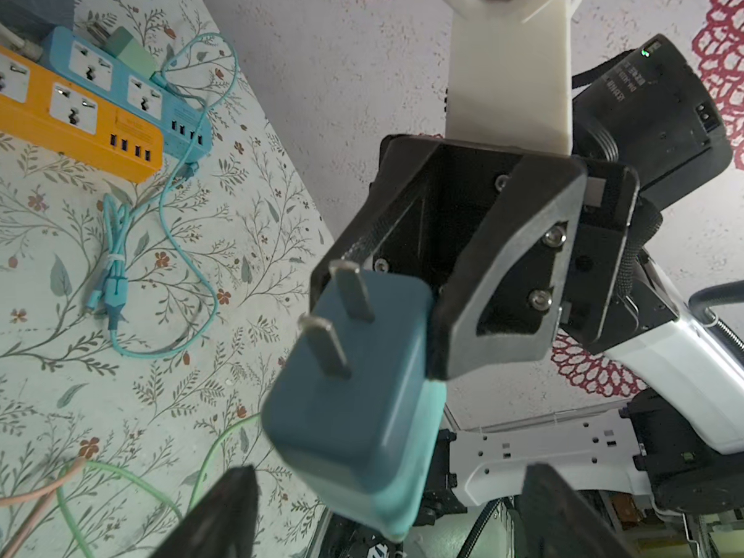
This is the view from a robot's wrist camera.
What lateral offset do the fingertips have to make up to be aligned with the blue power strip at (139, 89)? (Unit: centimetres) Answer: 25.5cm left
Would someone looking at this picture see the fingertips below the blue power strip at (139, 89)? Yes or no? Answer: yes
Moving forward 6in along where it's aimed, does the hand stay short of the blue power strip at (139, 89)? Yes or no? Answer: yes
